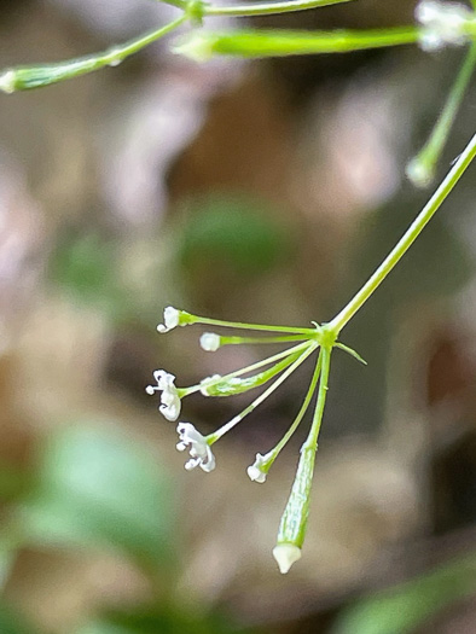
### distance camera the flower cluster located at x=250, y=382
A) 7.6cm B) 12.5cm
A

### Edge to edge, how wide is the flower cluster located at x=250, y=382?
1.0cm

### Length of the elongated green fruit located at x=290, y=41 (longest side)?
1.0cm

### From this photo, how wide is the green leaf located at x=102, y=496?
1.6cm

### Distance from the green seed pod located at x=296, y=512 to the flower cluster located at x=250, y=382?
0.7cm

